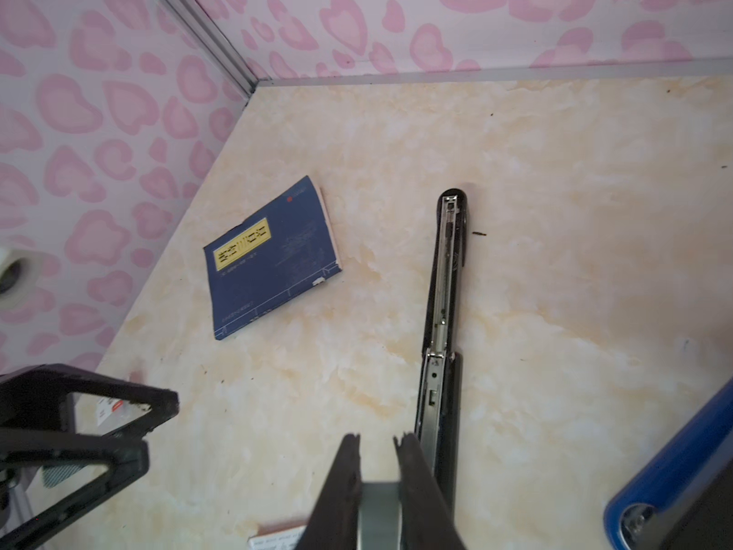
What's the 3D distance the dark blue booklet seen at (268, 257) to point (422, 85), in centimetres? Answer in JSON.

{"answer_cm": 28.3}

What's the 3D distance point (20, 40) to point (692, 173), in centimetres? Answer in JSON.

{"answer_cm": 75.2}

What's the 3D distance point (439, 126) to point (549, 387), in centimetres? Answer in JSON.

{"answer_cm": 27.7}

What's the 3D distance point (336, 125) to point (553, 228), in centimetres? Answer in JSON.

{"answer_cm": 31.6}

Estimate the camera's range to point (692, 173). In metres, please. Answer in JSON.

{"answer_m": 0.226}

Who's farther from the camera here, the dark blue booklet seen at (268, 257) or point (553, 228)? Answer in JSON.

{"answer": "dark blue booklet seen at (268, 257)"}

